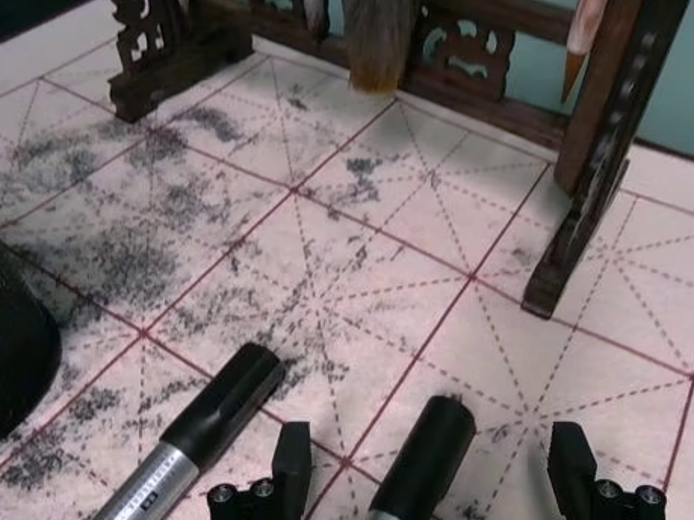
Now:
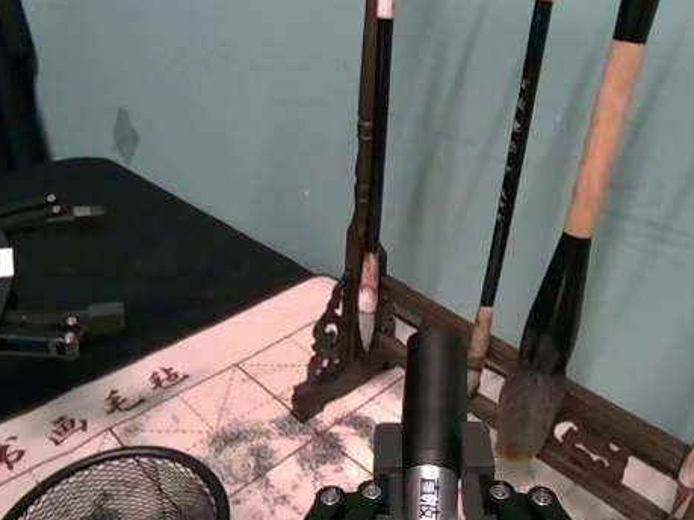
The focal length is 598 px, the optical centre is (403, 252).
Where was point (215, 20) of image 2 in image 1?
out of view
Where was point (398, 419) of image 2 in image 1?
[250, 105]
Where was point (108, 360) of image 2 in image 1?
out of view
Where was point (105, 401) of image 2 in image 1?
out of view
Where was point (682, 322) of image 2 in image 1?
out of view
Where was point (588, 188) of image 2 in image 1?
out of view
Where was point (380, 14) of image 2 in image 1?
out of view
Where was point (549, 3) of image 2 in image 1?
out of view
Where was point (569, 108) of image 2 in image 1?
out of view
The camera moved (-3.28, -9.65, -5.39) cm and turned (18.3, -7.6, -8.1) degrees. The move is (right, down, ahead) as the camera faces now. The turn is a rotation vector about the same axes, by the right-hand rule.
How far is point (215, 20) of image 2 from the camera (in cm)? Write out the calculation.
In image 1: out of view, so can't triangulate
Depth ≈ 55.9 cm
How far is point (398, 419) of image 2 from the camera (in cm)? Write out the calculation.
In image 1: (250, 105)
Lens distortion: small
Without the rotation = (250, 105) rotated by (-18.3, 7.6, 8.1) degrees = (344, 286)
Shift in y = 286 - 419 = -133 px
Pixels from centre = 286 - 252 = 34 px
Depth = (focal length * move down - pixels from centre * move ahead) / shift = (598 * (-9.65) - 34 * (-5.39)) / (-133) = (-5770.7 - (-183.26)) / (-133) = -5587.44 / (-133) = 42.0 cm
